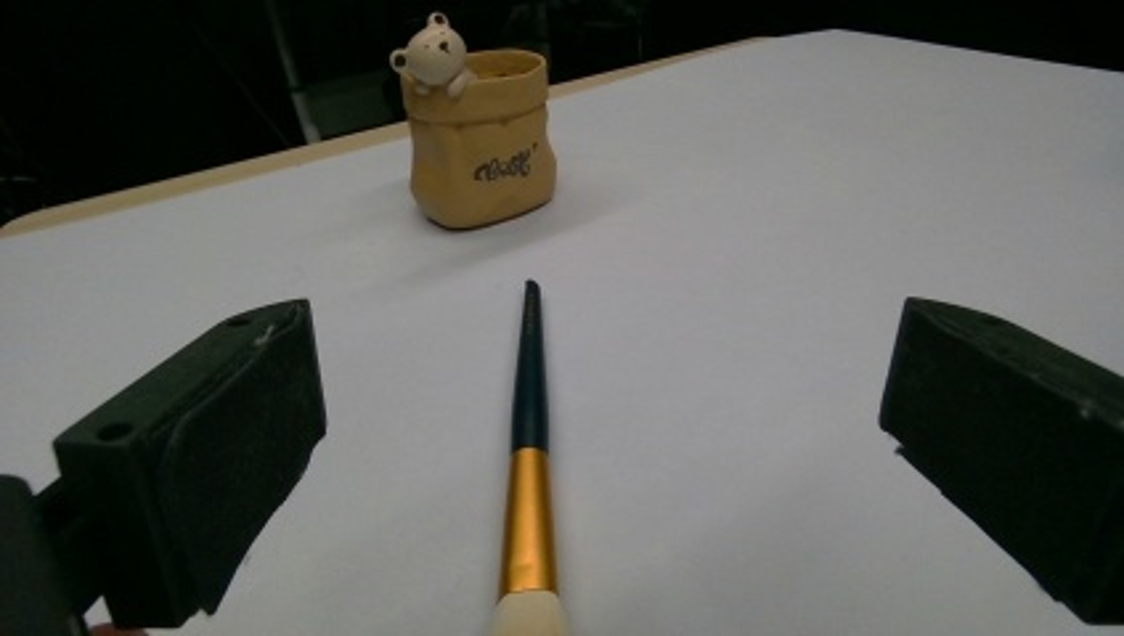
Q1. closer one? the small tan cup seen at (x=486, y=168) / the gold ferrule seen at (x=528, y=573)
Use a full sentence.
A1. Between the small tan cup seen at (x=486, y=168) and the gold ferrule seen at (x=528, y=573), the one more in the foreground is the gold ferrule.

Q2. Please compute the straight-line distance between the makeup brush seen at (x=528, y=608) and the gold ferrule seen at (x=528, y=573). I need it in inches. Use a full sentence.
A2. The makeup brush seen at (x=528, y=608) and the gold ferrule seen at (x=528, y=573) are 0.4 in apart.

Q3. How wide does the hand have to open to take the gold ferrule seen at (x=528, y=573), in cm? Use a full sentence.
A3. A gripper closing on the gold ferrule seen at (x=528, y=573) needs an opening of about 1.3 cm.

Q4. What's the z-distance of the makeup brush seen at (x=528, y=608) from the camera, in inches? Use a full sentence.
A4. In camera coordinates, the makeup brush seen at (x=528, y=608) has a depth of 5.6 in.

